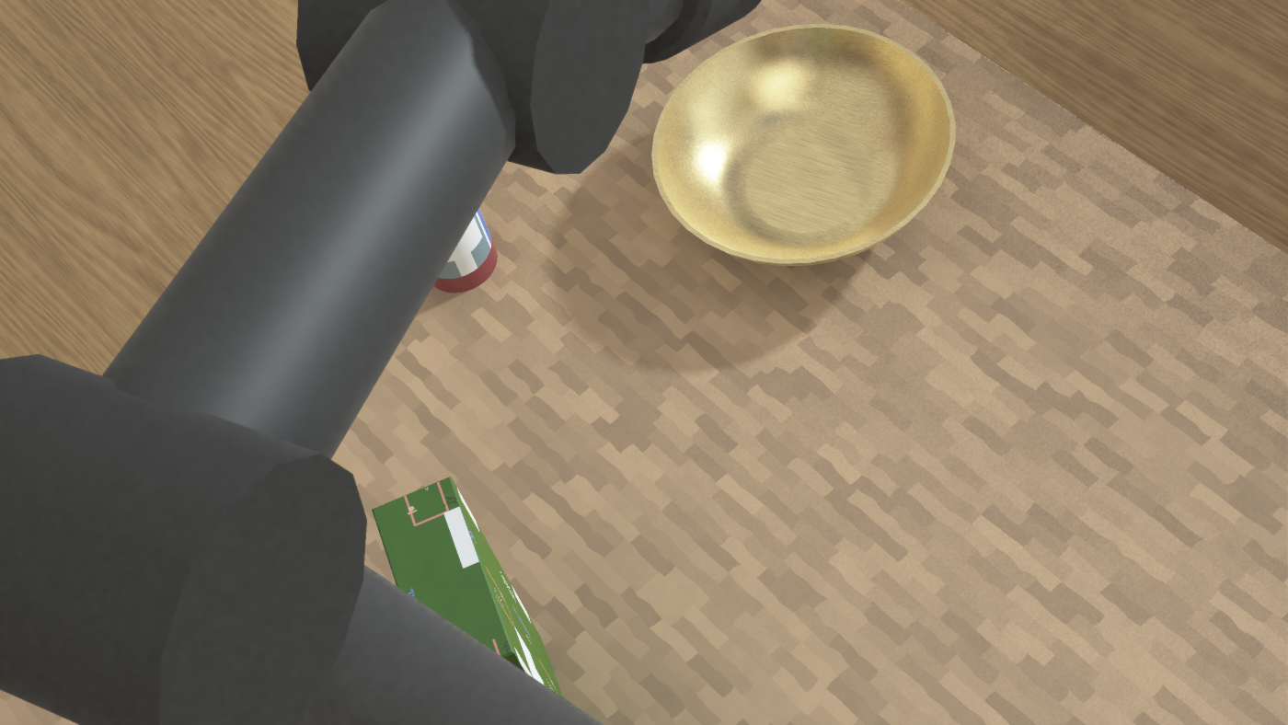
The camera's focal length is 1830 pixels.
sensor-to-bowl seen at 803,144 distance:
1103 mm
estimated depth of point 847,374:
1017 mm
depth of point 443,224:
451 mm
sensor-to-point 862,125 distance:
1100 mm
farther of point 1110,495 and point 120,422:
Point 1110,495
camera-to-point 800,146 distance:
1103 mm
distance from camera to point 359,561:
398 mm
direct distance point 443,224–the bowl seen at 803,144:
675 mm
